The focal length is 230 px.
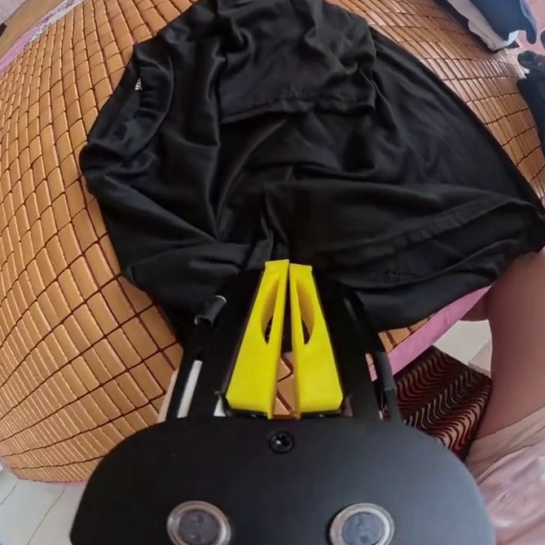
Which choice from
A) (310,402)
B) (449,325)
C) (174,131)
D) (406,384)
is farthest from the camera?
(406,384)

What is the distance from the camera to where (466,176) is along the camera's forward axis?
0.731ft

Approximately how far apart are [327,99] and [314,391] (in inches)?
10.66

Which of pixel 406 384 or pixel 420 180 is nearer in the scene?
pixel 420 180

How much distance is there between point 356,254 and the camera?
0.717 ft

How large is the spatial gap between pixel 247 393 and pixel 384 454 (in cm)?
4.2

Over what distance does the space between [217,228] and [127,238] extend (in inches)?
3.75

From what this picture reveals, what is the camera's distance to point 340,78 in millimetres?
201

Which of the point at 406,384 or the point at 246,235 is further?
the point at 406,384

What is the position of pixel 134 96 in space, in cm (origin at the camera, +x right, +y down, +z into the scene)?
(-18.0, -21.7, 20.7)

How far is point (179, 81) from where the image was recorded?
202 mm

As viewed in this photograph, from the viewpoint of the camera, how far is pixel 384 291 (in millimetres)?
230

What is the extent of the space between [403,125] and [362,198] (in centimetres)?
12.1

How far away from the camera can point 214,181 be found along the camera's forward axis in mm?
211

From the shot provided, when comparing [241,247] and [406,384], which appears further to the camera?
[406,384]

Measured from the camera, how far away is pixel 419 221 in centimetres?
22.0

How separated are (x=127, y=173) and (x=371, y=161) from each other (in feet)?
0.857

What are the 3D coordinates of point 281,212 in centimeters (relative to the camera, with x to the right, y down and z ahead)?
(0.8, -5.8, 21.7)

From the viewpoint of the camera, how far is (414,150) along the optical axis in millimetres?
215

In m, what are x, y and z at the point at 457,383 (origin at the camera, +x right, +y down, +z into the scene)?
(0.407, 0.256, 0.372)

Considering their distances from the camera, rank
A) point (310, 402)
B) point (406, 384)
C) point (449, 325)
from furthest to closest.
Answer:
point (406, 384) → point (449, 325) → point (310, 402)

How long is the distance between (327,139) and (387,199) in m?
0.090

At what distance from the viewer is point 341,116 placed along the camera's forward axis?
0.208 m
